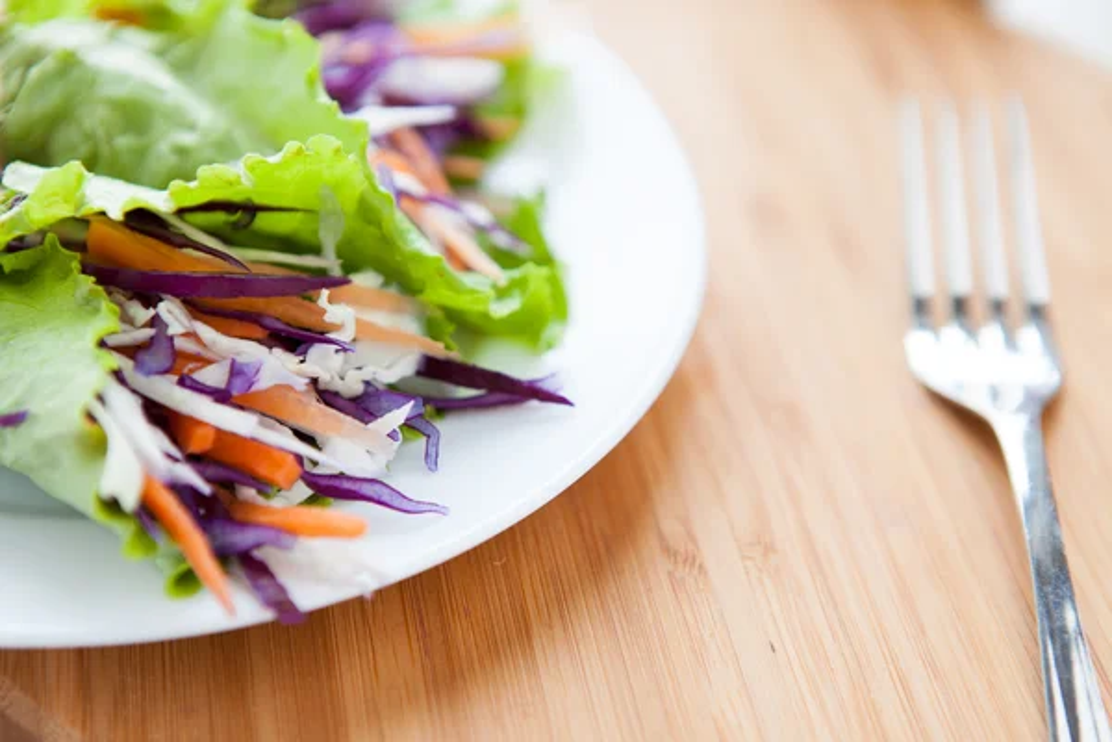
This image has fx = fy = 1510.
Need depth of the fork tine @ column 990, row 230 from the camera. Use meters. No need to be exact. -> 0.29 m.
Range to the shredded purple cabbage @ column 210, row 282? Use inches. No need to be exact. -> 9 in.
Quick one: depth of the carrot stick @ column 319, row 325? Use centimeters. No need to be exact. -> 23 cm.
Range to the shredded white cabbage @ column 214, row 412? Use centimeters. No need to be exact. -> 21 cm.
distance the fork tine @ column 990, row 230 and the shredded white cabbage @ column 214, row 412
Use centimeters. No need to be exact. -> 16 cm.
